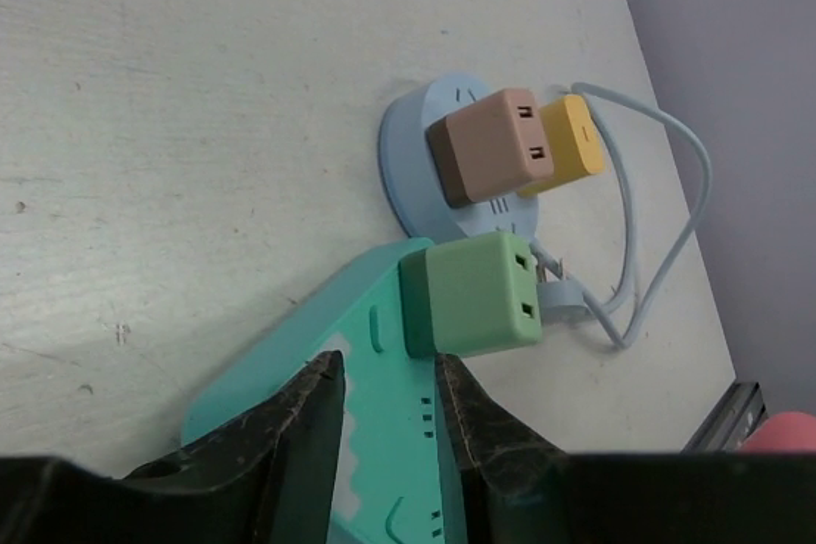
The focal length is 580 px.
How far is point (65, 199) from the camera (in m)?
0.173
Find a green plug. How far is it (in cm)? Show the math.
Position in the image: (467, 289)
Opposite edges: (403, 302), (535, 287)
Span in the image = sqrt((535 - 403)^2 + (302 - 287)^2) = 133 px
Real span ≈ 4.8 cm
Distance from the camera = focal length * real span / span in the image = 580 * 4.8 / 133 = 20.9 cm
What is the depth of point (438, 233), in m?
0.276
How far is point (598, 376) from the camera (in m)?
0.408
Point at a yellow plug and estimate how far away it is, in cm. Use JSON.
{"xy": [569, 127], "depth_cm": 28.7}
